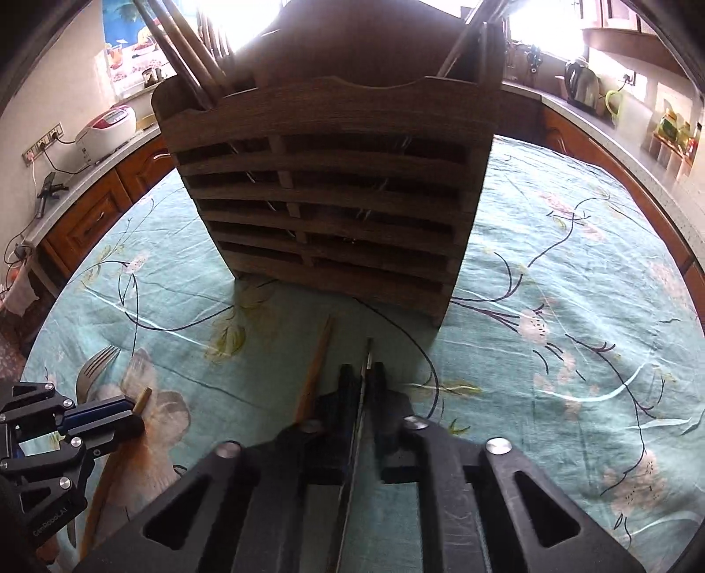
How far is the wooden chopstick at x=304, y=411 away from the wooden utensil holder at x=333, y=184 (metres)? 0.100
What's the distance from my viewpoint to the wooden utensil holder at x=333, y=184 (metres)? 0.096
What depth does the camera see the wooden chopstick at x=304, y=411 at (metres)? 0.119
